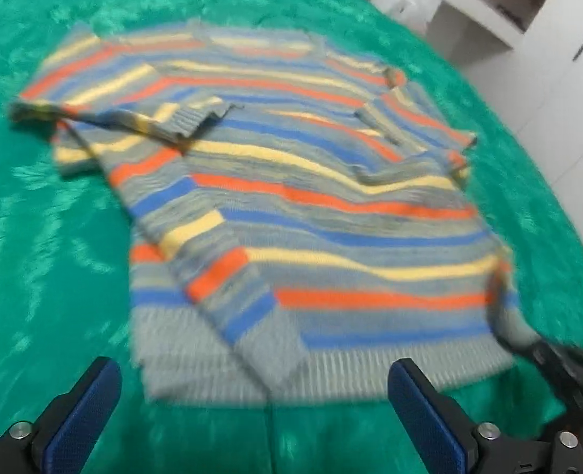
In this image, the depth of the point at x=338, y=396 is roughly 15.5 centimeters.
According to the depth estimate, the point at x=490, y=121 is 46.6 centimeters from the camera.
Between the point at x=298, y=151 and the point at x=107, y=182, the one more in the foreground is the point at x=107, y=182.
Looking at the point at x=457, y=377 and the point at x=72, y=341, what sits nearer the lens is the point at x=72, y=341.
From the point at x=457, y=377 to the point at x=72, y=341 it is 22.4 centimeters.
